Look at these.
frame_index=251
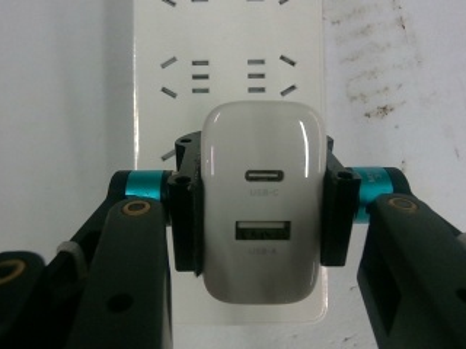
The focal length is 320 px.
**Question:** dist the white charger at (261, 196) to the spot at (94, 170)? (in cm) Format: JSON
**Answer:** {"value_cm": 11.7}

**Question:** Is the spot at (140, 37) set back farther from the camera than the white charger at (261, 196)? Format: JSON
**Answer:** {"value": true}

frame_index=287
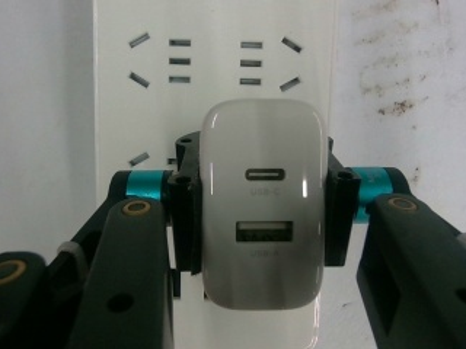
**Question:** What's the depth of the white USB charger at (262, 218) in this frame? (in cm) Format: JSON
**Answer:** {"value_cm": 7.4}

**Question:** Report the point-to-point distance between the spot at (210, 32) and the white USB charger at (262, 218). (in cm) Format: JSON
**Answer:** {"value_cm": 7.2}

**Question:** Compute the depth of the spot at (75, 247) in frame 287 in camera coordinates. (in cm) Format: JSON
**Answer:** {"value_cm": 6.9}

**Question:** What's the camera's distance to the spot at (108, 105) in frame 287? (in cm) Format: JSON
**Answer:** {"value_cm": 11.3}

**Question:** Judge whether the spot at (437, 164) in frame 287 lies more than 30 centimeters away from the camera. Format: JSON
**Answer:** {"value": false}

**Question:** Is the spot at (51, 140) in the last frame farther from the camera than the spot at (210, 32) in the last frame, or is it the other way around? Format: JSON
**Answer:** {"value": "spot at (51, 140) in the last frame"}

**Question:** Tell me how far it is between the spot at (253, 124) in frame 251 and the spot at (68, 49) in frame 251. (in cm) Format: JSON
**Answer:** {"value_cm": 13.9}

